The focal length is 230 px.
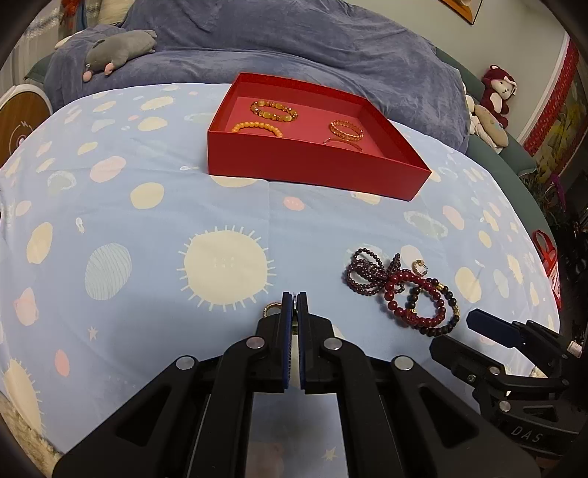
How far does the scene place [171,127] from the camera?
0.808ft

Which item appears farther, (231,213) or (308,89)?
(308,89)

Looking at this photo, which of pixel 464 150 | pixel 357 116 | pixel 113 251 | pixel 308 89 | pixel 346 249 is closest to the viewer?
pixel 113 251

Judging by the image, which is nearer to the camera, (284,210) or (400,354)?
(400,354)

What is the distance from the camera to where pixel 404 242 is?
21.3cm

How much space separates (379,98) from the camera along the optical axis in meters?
0.80

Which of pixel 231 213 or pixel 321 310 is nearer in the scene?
pixel 321 310

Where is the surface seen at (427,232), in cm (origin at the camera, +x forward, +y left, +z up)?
(23.4, -15.7, 0.8)

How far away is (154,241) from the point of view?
152mm

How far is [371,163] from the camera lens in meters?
0.21

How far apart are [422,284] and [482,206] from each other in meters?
0.32

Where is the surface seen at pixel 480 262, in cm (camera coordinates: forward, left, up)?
(23.2, -25.4, -3.3)

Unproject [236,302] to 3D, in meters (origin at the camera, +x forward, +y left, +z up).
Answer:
(0.142, 0.037, -0.042)

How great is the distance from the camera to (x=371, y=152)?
313 mm

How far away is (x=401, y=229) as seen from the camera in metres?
0.22

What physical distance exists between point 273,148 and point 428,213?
210 millimetres

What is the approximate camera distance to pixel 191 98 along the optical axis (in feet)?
1.02

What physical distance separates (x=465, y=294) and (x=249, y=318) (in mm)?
224

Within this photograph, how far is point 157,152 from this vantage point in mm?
210

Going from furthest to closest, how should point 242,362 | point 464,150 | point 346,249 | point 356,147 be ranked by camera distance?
point 464,150
point 356,147
point 346,249
point 242,362

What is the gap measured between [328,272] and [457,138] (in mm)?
1277

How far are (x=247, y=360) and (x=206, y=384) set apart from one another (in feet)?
0.06

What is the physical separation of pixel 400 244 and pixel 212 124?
211 mm
